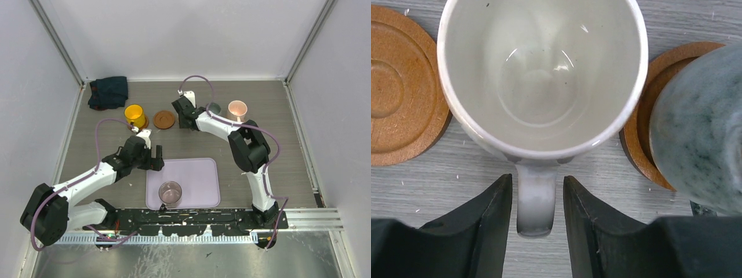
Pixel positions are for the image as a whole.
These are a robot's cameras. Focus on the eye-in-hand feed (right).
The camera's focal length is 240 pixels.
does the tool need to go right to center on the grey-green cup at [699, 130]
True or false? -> true
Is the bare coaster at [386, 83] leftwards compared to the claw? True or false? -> true
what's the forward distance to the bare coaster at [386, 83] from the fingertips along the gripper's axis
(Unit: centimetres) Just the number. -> 6.6
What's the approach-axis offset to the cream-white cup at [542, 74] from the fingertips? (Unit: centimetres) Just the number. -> 6.5
